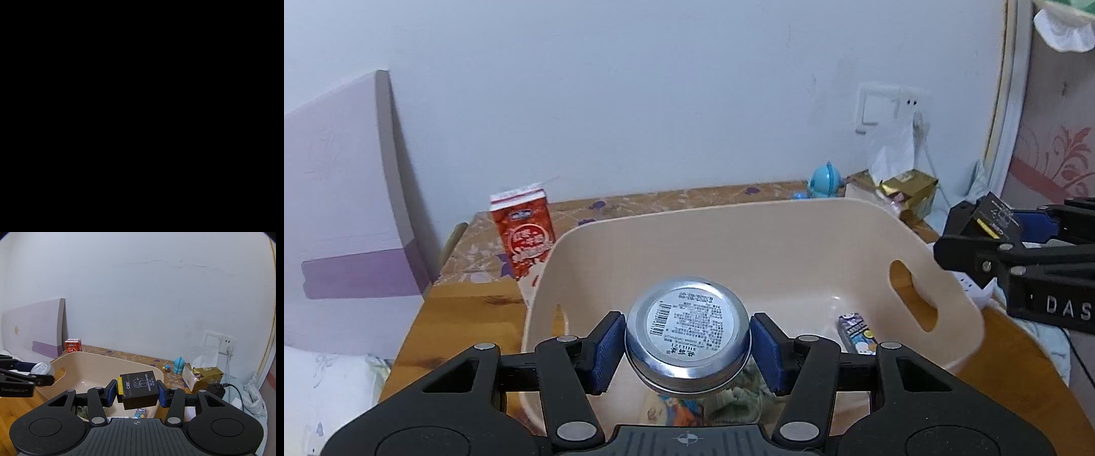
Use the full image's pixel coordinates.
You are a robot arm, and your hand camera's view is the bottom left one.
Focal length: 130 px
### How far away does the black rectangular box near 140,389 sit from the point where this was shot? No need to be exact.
~11 cm

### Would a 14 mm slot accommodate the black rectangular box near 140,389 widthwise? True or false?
false

